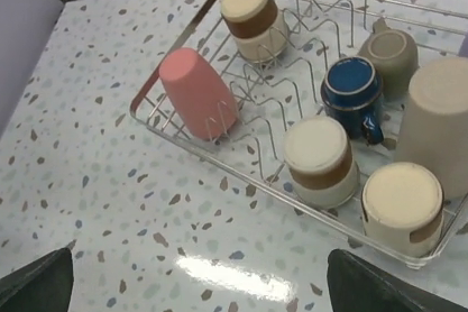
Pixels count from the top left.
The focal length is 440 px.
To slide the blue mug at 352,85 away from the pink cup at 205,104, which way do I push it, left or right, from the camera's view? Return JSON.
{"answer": "right"}
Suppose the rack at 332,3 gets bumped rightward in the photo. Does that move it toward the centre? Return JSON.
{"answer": "no"}
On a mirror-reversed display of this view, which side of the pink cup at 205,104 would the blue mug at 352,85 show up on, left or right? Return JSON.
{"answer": "left"}
